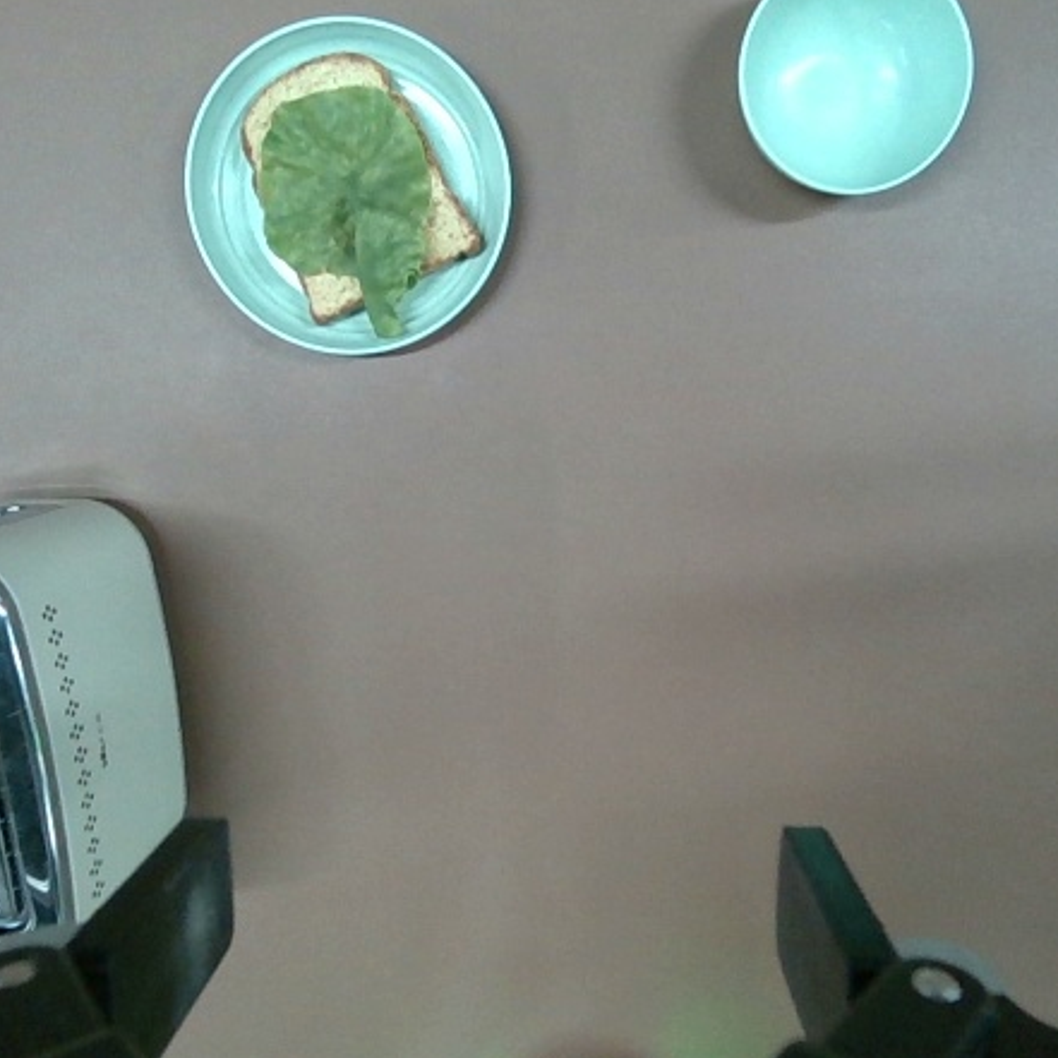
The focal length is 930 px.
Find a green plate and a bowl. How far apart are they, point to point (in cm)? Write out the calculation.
Green plate: pixel (452, 109), depth ≈ 57.3 cm
Bowl: pixel (857, 41), depth ≈ 56.9 cm
Offset in the image plane ≈ 25.3 cm
Depth offset = 57.3 − 56.9 = 0.4 cm
Straight-line distance = √(offset in the image plane² + depth offset²) = √(25.3² + 0.4²) = 25.3 cm
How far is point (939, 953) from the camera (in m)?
0.678
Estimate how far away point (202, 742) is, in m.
0.650
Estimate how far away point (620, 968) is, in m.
0.683
